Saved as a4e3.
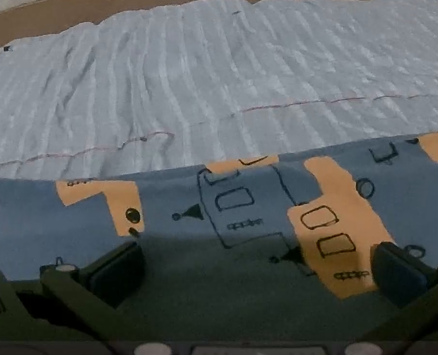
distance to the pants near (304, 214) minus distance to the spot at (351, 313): 3.9 centimeters
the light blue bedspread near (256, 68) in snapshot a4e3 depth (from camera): 27.5 centimeters
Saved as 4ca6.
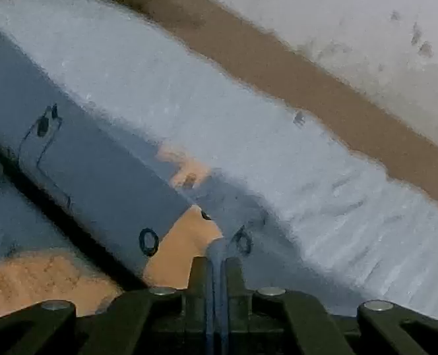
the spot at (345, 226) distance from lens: 40.4 centimeters
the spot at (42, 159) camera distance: 22.4 centimeters
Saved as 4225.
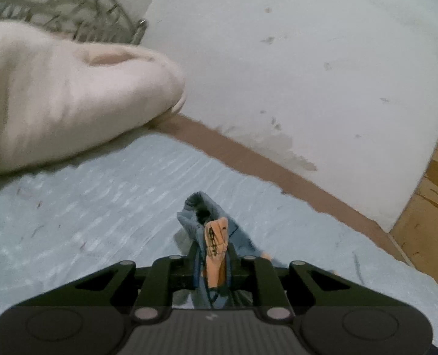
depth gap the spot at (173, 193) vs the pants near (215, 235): 21.7 centimeters
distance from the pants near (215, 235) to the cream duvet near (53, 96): 26.4 centimeters
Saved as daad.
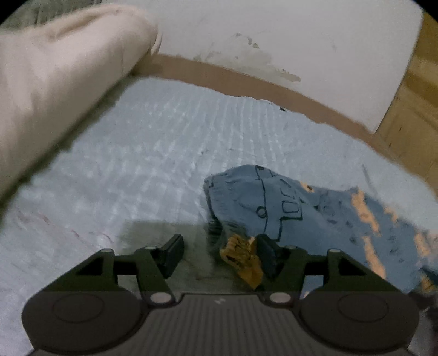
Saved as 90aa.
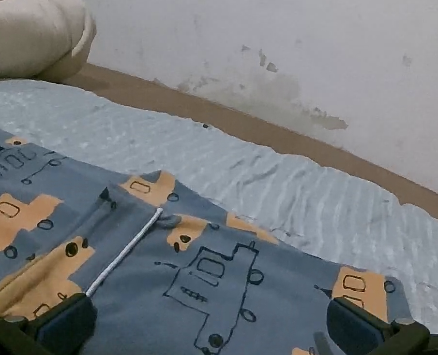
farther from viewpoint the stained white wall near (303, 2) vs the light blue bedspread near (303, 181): The stained white wall
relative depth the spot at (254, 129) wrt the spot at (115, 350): 97.1 centimeters
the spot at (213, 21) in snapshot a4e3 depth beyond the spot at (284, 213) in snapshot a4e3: 20.2 centimeters
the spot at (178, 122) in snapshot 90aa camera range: 59.5 centimeters
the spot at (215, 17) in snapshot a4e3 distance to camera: 37.0 centimeters
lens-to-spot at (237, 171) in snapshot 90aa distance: 43.9 centimeters
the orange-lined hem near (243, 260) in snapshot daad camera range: 14.7 centimeters
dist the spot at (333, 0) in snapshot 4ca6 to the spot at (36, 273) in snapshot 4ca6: 139.7 centimeters
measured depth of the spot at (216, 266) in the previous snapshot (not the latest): 15.5 centimeters
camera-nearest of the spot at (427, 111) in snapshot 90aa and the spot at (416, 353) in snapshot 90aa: The spot at (416, 353) in snapshot 90aa
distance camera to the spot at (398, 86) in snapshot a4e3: 25.1 centimeters
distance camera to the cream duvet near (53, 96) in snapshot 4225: 21.5 centimeters
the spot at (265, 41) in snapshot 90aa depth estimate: 134.0 centimeters
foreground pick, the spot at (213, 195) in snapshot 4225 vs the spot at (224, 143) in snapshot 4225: The spot at (213, 195) in snapshot 4225
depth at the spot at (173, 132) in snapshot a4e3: 22.5 centimeters
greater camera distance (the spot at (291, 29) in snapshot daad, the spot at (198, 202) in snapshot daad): The spot at (291, 29) in snapshot daad
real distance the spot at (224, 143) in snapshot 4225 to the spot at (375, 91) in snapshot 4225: 105.2 centimeters
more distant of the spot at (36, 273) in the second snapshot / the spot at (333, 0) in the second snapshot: The spot at (333, 0) in the second snapshot
